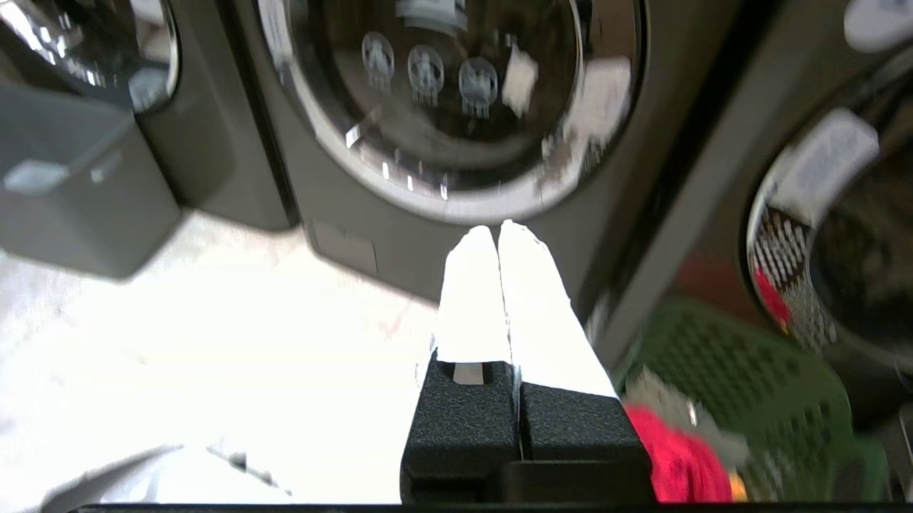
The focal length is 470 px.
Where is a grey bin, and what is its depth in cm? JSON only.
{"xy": [90, 212], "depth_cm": 93.4}
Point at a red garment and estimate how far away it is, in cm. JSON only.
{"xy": [689, 476], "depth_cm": 67.9}
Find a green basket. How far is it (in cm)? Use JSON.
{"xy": [765, 385], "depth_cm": 75.5}
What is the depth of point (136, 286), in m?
1.088
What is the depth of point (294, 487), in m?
0.823
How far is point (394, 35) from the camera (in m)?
0.633
